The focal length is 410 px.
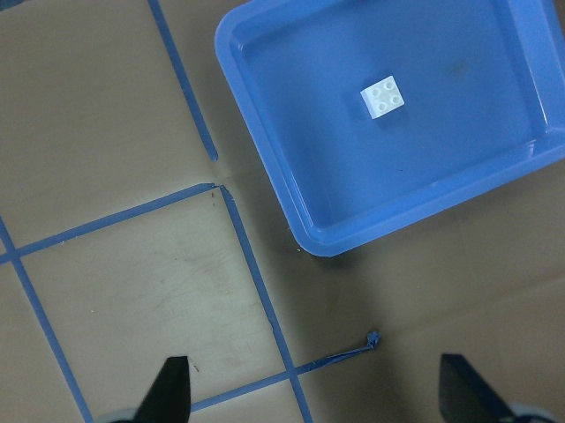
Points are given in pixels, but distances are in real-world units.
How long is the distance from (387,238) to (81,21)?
0.401 m

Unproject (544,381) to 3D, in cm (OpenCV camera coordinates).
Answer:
(32.0, 21.2, 50.4)

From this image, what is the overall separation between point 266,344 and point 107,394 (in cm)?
19.3

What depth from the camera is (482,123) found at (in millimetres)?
455

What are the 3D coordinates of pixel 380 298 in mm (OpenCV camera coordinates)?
(110, 102, 477)

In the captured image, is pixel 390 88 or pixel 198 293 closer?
pixel 390 88

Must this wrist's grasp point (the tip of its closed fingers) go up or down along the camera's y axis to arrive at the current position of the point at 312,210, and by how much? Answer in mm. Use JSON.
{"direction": "up", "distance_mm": 59}

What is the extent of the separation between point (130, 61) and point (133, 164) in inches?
4.23

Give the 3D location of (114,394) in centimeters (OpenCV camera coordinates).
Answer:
(-20.0, 21.4, 47.4)

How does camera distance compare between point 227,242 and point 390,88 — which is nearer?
point 390,88

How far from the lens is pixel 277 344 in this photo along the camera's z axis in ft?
1.567

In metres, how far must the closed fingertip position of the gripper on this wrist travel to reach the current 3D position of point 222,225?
0.309

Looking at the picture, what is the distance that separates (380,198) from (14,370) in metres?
0.460

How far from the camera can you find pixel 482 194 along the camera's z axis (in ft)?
1.533

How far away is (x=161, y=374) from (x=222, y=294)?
341mm

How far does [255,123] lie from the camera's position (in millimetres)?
411

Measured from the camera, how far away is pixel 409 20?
0.435 meters

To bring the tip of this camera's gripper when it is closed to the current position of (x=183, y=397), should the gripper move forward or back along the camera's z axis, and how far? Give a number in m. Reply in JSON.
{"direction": "back", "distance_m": 0.025}

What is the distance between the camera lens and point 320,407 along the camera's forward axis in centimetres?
49.1

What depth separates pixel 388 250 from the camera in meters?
0.470

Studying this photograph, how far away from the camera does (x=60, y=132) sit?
1.417 ft

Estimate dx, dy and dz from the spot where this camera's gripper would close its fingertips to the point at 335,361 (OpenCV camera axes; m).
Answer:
(0.047, 0.121, 0.323)

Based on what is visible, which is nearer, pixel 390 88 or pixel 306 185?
pixel 390 88

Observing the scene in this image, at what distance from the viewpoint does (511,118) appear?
0.456 m

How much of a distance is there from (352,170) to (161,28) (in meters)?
0.251
